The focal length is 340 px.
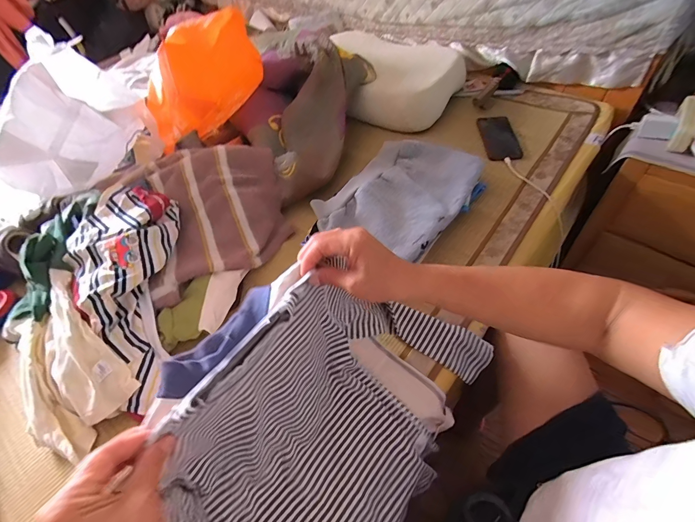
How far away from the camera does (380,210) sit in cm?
65.3

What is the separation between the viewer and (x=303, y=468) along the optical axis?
42.7 centimetres

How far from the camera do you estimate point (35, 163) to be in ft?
2.148

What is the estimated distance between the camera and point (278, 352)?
0.378m

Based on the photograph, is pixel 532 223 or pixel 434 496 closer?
pixel 532 223

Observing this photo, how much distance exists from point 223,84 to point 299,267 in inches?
25.16

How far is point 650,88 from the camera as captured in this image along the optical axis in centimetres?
85.7

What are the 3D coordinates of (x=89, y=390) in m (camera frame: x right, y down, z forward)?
(-0.364, 0.182, 0.484)

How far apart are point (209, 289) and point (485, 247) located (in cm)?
51.1

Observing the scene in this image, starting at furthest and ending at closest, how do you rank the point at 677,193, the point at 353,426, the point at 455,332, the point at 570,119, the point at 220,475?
1. the point at 570,119
2. the point at 677,193
3. the point at 455,332
4. the point at 353,426
5. the point at 220,475

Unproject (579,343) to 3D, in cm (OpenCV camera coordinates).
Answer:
(24.3, 8.7, 36.1)

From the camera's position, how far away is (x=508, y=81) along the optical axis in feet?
3.152

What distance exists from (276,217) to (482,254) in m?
0.414

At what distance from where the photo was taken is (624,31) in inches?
30.86

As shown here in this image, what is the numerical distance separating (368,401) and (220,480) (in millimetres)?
200

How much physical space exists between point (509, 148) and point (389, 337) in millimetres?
776

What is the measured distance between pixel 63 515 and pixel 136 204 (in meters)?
0.509

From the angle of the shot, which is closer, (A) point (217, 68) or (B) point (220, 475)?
(B) point (220, 475)

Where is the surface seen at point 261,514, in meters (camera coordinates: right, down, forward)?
(-0.100, 0.296, 0.402)

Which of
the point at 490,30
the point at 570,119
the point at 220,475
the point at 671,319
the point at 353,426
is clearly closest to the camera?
the point at 671,319

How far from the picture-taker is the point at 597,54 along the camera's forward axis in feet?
2.748

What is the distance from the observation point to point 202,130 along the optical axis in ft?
2.620

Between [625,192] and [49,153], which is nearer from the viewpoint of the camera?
[49,153]
